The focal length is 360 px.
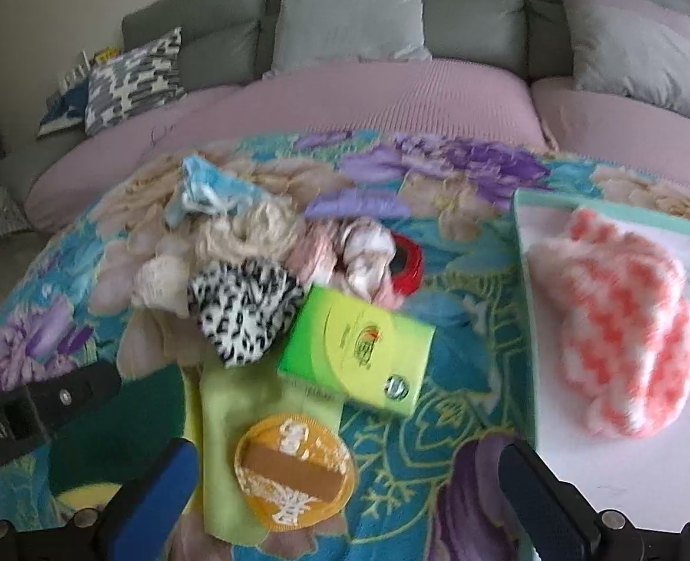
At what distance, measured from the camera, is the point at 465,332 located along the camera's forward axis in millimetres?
188

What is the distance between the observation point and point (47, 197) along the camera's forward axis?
32.55 inches

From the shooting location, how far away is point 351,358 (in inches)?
6.10

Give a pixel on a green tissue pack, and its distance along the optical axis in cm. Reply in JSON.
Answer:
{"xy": [353, 356], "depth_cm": 15.5}

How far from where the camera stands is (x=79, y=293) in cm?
28.9

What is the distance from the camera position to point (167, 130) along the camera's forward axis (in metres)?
0.721

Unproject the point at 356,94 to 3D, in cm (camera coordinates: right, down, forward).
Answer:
(1.8, -31.2, 54.8)

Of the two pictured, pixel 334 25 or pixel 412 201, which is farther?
pixel 334 25

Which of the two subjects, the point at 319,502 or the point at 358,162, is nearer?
the point at 319,502

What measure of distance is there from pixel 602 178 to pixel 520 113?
244 mm

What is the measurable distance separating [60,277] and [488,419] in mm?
429

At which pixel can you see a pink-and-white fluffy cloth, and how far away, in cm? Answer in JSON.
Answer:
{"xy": [628, 321], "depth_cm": 12.6}

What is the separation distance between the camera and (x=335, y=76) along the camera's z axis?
653 millimetres

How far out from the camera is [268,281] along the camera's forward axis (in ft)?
0.552

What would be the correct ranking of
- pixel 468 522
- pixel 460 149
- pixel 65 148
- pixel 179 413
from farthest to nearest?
pixel 65 148 → pixel 460 149 → pixel 179 413 → pixel 468 522

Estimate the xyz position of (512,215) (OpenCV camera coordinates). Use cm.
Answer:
(10.7, -4.5, 21.5)

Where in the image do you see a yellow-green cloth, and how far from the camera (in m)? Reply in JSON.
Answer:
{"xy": [245, 421], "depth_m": 0.157}

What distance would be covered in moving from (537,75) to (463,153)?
2.225ft

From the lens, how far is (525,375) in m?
0.163

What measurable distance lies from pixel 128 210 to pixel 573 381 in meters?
0.456

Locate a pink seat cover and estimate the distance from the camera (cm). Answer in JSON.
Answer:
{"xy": [369, 102], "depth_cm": 50.7}

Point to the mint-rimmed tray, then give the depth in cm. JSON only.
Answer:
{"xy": [522, 272], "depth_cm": 17.8}
